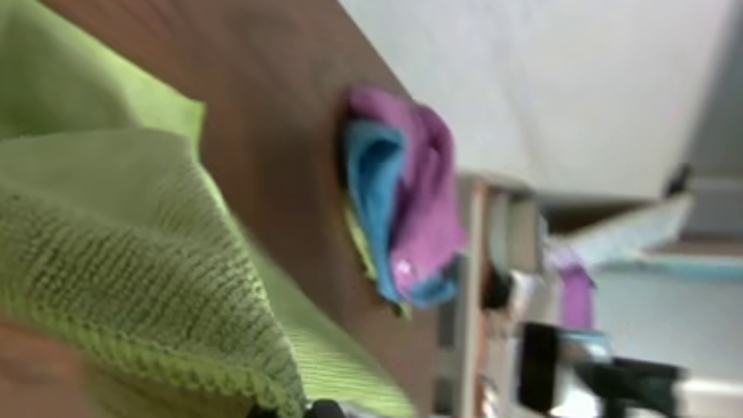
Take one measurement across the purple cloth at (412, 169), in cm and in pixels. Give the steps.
True size ≈ 21.4 cm
Edge pixels: (394, 95), (438, 272)
Apparent size = √((438 - 394)² + (272 - 95)²) = 182 px
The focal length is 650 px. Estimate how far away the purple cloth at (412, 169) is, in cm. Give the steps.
Distance from the camera = focal length × true size / apparent size = 650 × 21.4 / 182 = 76.4 cm
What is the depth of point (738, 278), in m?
2.570
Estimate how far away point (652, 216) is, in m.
1.537
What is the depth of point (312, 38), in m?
0.581
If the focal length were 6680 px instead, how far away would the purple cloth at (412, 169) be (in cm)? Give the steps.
Distance from the camera = focal length × true size / apparent size = 6680 × 21.4 / 182 = 785.5 cm
